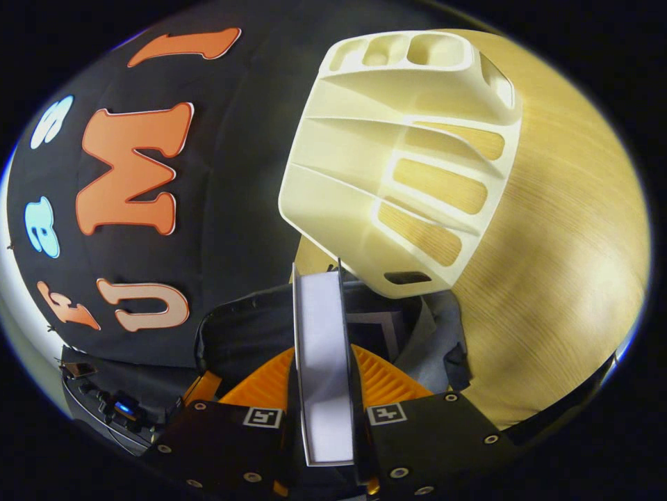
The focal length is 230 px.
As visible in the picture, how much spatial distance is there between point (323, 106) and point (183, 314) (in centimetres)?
77.5

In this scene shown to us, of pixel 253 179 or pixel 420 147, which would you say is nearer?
pixel 420 147

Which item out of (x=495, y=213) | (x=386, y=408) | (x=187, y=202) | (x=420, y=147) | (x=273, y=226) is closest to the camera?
(x=386, y=408)

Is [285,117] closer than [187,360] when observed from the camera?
Yes

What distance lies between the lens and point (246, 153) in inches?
17.80

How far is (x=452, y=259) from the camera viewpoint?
0.277 m

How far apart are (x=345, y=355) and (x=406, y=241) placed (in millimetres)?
263

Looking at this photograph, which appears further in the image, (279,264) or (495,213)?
(279,264)

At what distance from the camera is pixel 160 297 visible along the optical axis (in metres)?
0.523

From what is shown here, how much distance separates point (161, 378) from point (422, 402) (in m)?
1.171

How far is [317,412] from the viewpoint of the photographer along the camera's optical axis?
4.12 inches

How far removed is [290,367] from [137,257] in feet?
1.918

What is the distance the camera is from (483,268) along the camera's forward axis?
0.235 meters

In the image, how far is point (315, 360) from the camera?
0.416 feet

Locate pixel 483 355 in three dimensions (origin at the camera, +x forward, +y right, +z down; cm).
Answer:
(21.5, 20.5, 15.4)

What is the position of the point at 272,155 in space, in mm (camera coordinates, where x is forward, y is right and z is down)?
(491, -145, -268)

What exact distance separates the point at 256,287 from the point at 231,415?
698 mm

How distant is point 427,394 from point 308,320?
0.310 ft

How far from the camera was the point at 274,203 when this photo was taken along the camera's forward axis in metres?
0.574

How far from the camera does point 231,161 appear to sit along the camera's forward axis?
0.445 meters

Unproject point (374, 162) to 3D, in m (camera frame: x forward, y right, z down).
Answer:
(0.340, 0.071, -0.165)

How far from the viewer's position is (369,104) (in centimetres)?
27.1

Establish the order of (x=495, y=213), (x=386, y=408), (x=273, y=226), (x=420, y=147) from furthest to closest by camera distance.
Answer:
(x=273, y=226)
(x=420, y=147)
(x=495, y=213)
(x=386, y=408)
